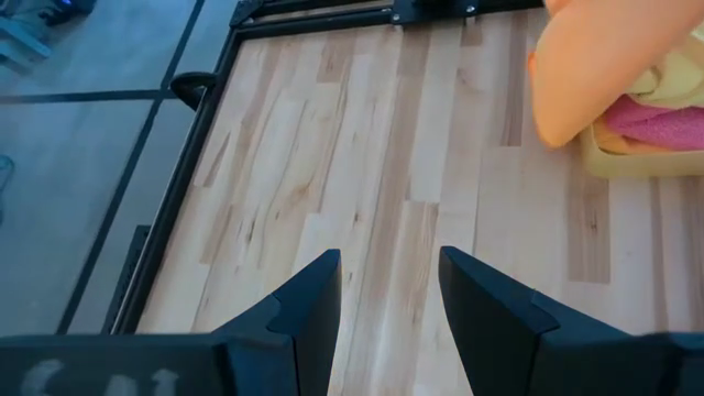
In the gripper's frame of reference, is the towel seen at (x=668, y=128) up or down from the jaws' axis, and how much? The towel seen at (x=668, y=128) is 0.7 cm up.
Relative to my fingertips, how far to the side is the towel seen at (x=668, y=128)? That's 28.8 cm right.
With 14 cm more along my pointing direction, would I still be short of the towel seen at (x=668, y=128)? yes
